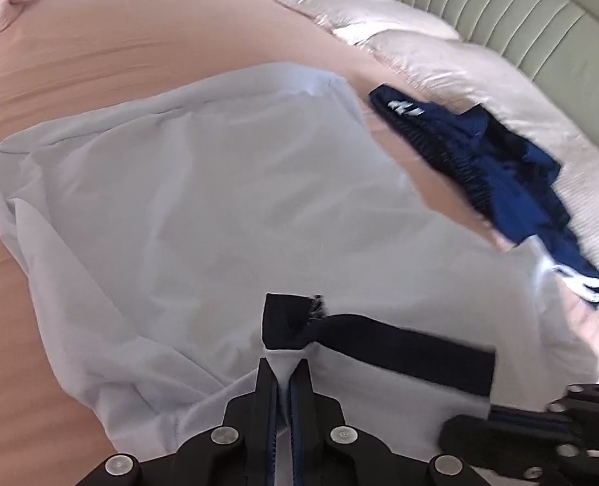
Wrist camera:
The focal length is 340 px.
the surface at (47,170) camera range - 19.1 centimeters
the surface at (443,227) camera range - 24.2 centimeters
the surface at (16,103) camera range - 24.3 centimeters
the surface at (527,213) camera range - 30.2 centimeters
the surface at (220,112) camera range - 27.2 centimeters
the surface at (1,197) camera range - 16.8 centimeters
